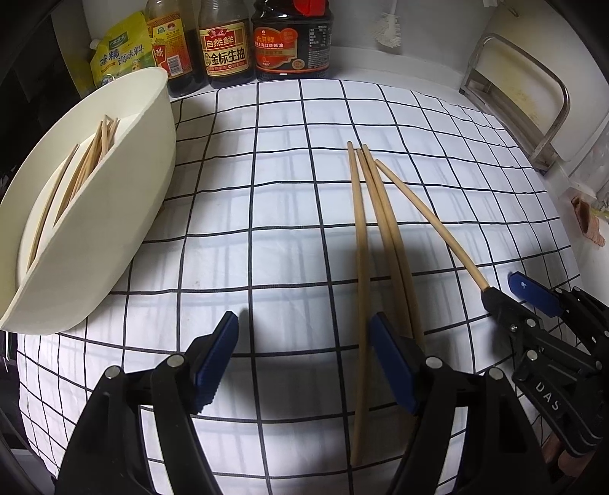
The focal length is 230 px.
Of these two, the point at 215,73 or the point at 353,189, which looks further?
the point at 215,73

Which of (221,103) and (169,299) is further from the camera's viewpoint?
(221,103)

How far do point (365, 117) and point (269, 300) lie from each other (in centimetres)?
19.9

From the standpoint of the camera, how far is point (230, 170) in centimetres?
17.3

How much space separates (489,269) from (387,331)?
0.402 feet

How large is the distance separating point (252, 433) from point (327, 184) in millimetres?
171

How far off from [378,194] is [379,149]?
0.187ft

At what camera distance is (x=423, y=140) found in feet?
0.641

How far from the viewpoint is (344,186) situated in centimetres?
16.7

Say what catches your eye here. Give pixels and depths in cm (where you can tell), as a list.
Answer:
- cream bowl (95, 236)
- metal rack (533, 95)
- checked cloth (266, 171): 17.2 cm
- yellow pouch (121, 57)

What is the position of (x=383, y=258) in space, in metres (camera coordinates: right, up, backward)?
(0.051, -0.002, -0.144)

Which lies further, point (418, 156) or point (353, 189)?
point (418, 156)

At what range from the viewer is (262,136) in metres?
0.190

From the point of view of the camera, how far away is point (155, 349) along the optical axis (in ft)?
0.377

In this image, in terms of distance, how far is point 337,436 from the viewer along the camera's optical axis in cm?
9.9

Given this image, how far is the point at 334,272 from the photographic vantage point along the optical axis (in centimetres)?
14.0

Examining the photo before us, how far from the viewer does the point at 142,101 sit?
17.2 cm

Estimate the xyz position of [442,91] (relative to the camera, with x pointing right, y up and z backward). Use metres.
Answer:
(0.250, 0.296, -0.285)
